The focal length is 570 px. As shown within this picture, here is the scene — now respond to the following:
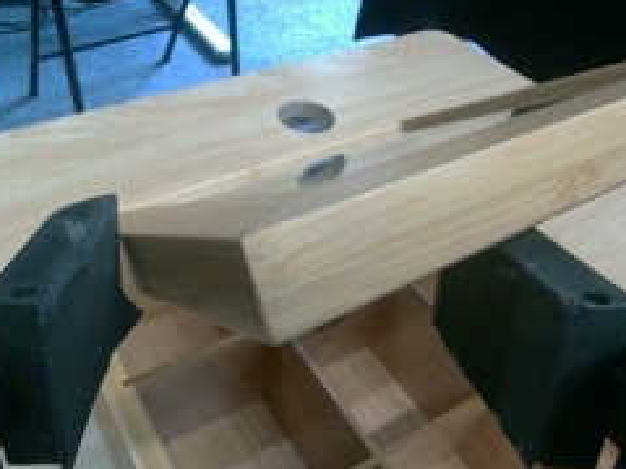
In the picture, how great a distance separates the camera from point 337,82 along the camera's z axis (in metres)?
0.54

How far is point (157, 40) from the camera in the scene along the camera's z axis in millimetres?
1691

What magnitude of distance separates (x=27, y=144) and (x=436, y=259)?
1.355 feet

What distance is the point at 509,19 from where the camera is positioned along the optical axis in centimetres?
148.8

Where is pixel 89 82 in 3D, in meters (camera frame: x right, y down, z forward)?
(-0.618, -0.425, 1.492)

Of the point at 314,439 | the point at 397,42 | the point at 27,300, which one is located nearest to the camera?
the point at 27,300

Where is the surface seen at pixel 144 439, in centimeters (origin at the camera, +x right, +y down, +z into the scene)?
(-6.1, 7.4, 20.0)

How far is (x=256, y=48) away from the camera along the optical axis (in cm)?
177.1

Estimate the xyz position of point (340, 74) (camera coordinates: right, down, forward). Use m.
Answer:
(0.025, -0.155, 0.552)

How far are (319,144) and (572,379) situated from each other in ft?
1.29

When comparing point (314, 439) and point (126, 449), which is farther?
point (314, 439)

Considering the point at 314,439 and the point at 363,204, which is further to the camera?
the point at 314,439

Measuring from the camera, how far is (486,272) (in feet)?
0.30

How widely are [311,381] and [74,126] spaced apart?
0.31 meters

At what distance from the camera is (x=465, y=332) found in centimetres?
9.6

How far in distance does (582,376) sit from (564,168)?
3.3 centimetres

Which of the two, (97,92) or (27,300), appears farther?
(97,92)

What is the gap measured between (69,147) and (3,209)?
3.09 inches

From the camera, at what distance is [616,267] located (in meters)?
0.42

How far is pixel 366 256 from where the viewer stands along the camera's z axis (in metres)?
0.08

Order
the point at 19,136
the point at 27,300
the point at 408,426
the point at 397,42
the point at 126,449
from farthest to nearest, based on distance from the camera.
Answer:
1. the point at 397,42
2. the point at 19,136
3. the point at 408,426
4. the point at 126,449
5. the point at 27,300

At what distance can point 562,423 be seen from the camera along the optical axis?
0.258 feet

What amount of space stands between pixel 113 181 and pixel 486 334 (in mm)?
355
